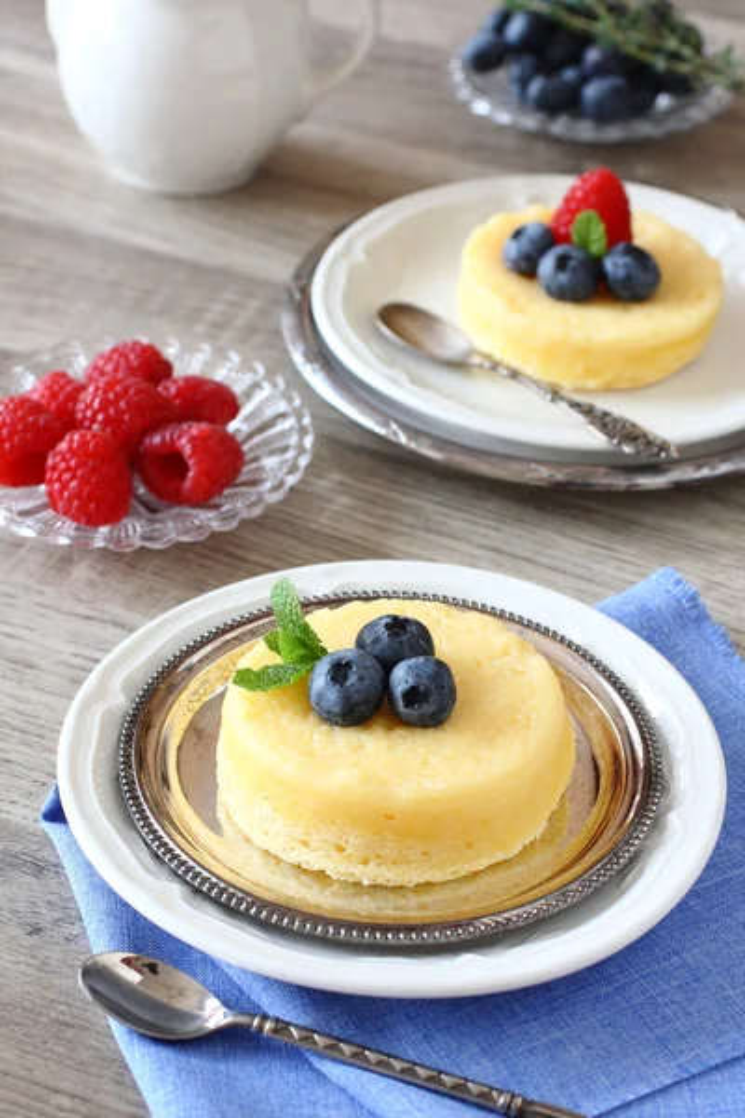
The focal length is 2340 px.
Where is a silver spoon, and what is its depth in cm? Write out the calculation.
Pixel: (462, 354)
Edges: (380, 310), (675, 455)
Size in the image = sqrt((675 - 380)^2 + (455 - 310)^2) = 329 px
Real size ≈ 10.7 cm
Depth = focal length * real size / size in the image = 2340 * 10.7 / 329 = 76.1 cm
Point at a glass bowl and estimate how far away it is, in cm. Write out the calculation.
Pixel: (578, 127)
Edges: (455, 94), (719, 112)
Size in the image = sqrt((719 - 455)^2 + (112 - 94)^2) = 265 px
Real size ≈ 10.7 cm
Depth = focal length * real size / size in the image = 2340 * 10.7 / 265 = 94.5 cm
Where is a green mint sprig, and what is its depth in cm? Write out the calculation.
Pixel: (285, 645)
Edges: (270, 690), (297, 591)
Size in the image = sqrt((297 - 270)^2 + (690 - 591)^2) = 103 px
Real size ≈ 2.4 cm
Depth = focal length * real size / size in the image = 2340 * 2.4 / 103 = 54.5 cm
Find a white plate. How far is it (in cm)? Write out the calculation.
Pixel: (393, 969)
Edges: (64, 785), (717, 818)
Size in the image = sqrt((717 - 64)^2 + (818 - 785)^2) = 654 px
Real size ≈ 14.7 cm
Depth = focal length * real size / size in the image = 2340 * 14.7 / 654 = 52.6 cm
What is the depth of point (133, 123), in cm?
84.9
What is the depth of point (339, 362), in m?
0.746
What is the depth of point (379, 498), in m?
0.704
